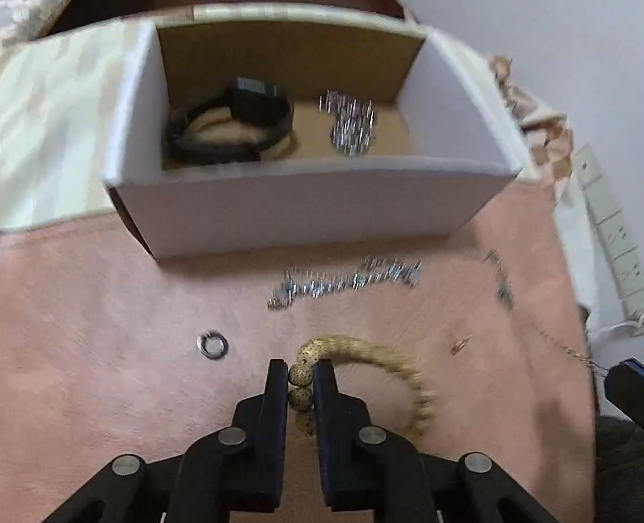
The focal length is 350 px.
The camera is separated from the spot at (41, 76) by 19.3 centimetres.
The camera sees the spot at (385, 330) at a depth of 17.6 centimetres.
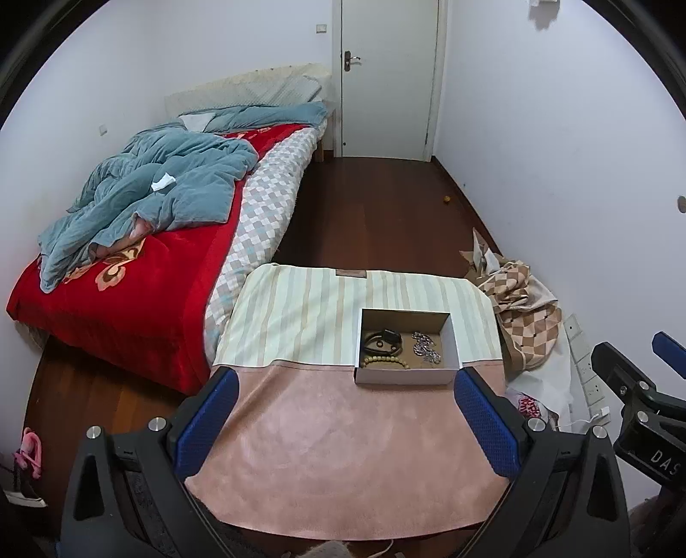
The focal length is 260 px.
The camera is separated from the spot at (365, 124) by 200.6 centimetres.
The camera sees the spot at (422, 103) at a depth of 180.6 centimetres.
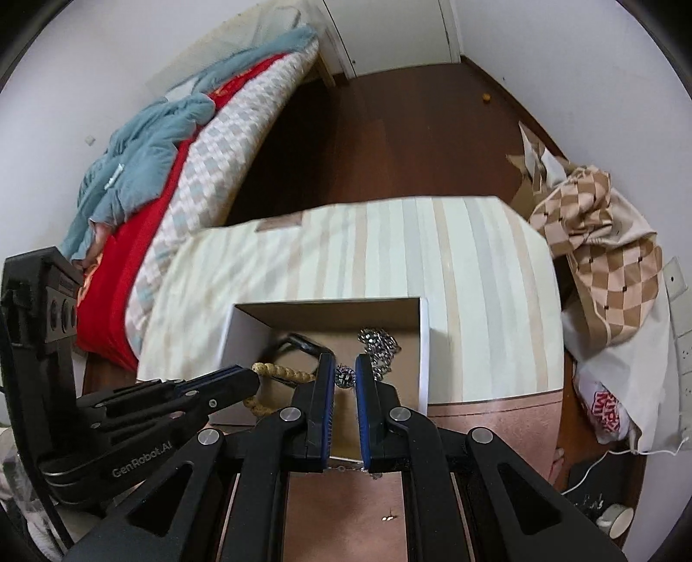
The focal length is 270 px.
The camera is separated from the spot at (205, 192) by 51.6 centimetres.
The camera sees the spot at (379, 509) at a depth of 18.4 centimetres.
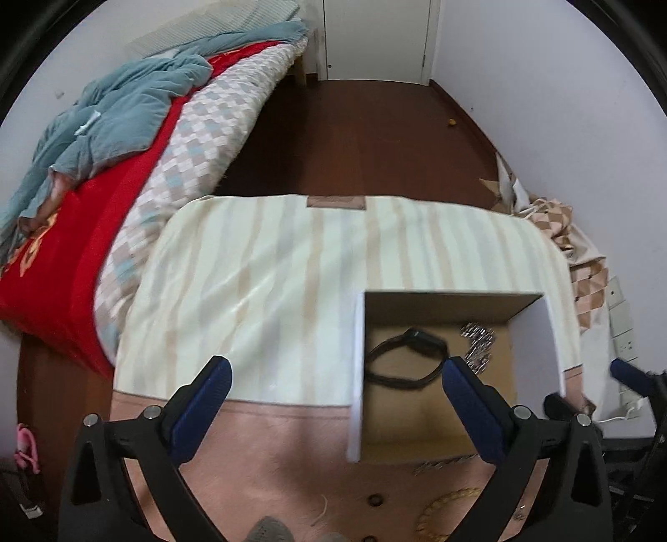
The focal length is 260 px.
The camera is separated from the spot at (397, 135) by 115.9 centimetres.
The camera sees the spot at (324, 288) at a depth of 25.6 centimetres.
